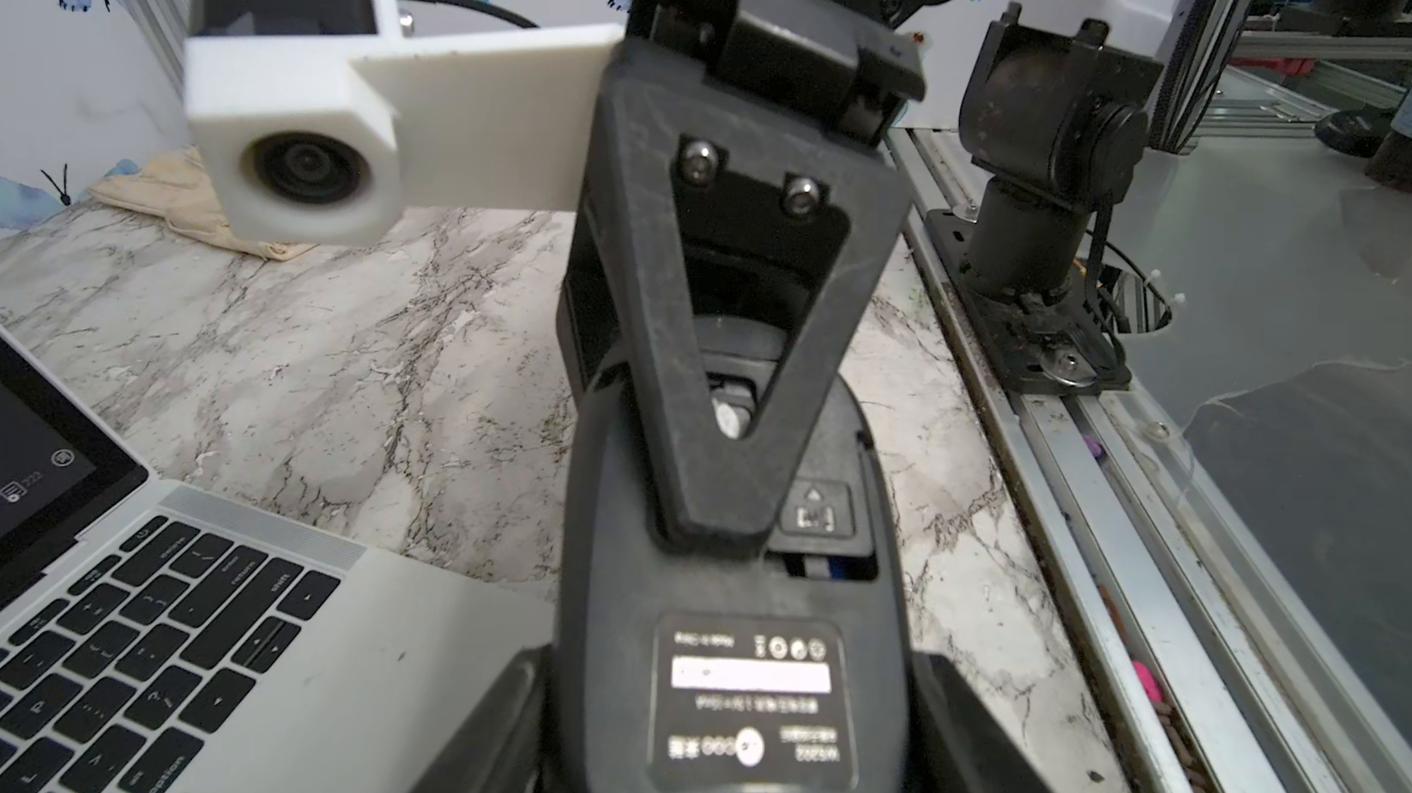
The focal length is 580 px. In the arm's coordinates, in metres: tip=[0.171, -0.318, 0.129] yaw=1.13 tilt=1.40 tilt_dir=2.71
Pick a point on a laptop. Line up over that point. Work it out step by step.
Laptop: pixel (392, 658)
Going straight down, the gripper lands at: (724, 680)
Gap right in the image ≈ -0.120 m
Gap up in the image ≈ 0.058 m
Image right, in the arm's axes = (cos(yaw), sin(yaw)) = (cos(1.13), sin(1.13)) = (0.427, 0.904)
Image up, in the arm's axes = (-sin(yaw), cos(yaw)) = (-0.904, 0.427)
Move = gap right * image right + gap up * image up = -0.120 * (0.427, 0.904) + 0.058 * (-0.904, 0.427) = (-0.104, -0.084) m
Target = tip + move = (0.171, -0.318) + (-0.104, -0.084) = (0.067, -0.402) m
Length of the move = sqrt((-0.104)^2 + (-0.084)^2) = 0.134 m
Lined up before the move (within 0.02 m)? 0.134 >= 0.02, so no
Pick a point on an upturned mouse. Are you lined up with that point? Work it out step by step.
Upturned mouse: pixel (748, 675)
Going straight down, the gripper lands at: (724, 680)
Gap right in the image ≈ 0.003 m
Gap up in the image ≈ -0.012 m
Image right, in the arm's axes = (cos(yaw), sin(yaw)) = (cos(1.13), sin(1.13)) = (0.427, 0.904)
Image up, in the arm's axes = (-sin(yaw), cos(yaw)) = (-0.904, 0.427)
Move = gap right * image right + gap up * image up = 0.003 * (0.427, 0.904) + (-0.012) * (-0.904, 0.427) = (0.012, -0.002) m
Target = tip + move = (0.171, -0.318) + (0.012, -0.002) = (0.183, -0.320) m
Length of the move = sqrt(0.012^2 + (-0.002)^2) = 0.012 m
Lined up (within 0.02 m)? 0.012 < 0.02, so yes
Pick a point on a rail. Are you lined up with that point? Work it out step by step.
Rail: pixel (1079, 543)
Going straight down, the gripper lands at: (724, 680)
Gap right in the image ≈ 0.160 m
Gap up in the image ≈ 0.116 m
Image right, in the arm's axes = (cos(yaw), sin(yaw)) = (cos(1.13), sin(1.13)) = (0.427, 0.904)
Image up, in the arm's axes = (-sin(yaw), cos(yaw)) = (-0.904, 0.427)
Move = gap right * image right + gap up * image up = 0.160 * (0.427, 0.904) + 0.116 * (-0.904, 0.427) = (-0.037, 0.194) m
Target = tip + move = (0.171, -0.318) + (-0.037, 0.194) = (0.134, -0.124) m
Length of the move = sqrt((-0.037)^2 + 0.194^2) = 0.197 m
Lined up (within 0.02 m)? 0.197 >= 0.02, so no
